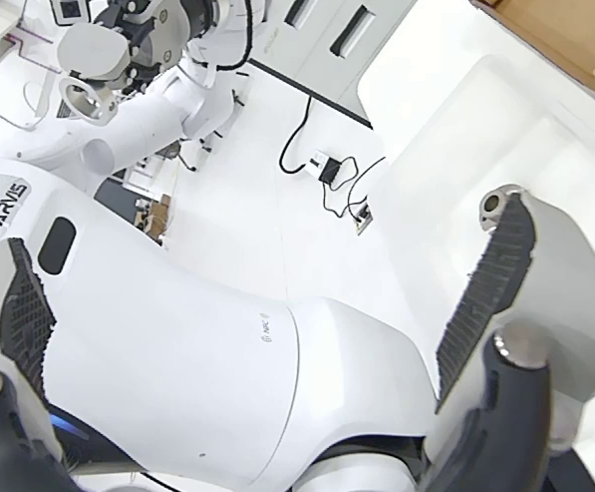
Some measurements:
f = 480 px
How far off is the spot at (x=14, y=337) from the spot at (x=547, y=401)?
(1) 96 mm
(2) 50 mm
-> 1
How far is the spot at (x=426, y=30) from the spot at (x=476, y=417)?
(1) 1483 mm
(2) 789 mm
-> 2
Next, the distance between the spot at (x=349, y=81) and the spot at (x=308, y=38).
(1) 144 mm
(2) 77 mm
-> 1
